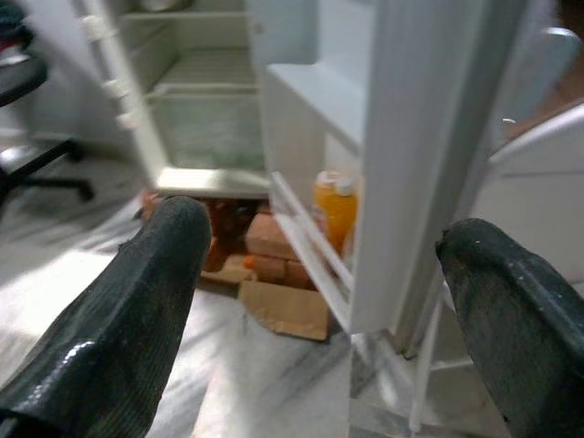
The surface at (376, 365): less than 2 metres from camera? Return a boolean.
True
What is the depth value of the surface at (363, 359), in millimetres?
The camera is 856 millimetres from the surface at (363, 359).
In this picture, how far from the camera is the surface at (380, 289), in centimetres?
Approximately 46.2 centimetres.
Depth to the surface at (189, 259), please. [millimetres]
About 85 millimetres from the camera.
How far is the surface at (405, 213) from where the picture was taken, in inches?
It's roughly 14.6 inches from the lens.
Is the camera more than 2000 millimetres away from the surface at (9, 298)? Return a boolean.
False
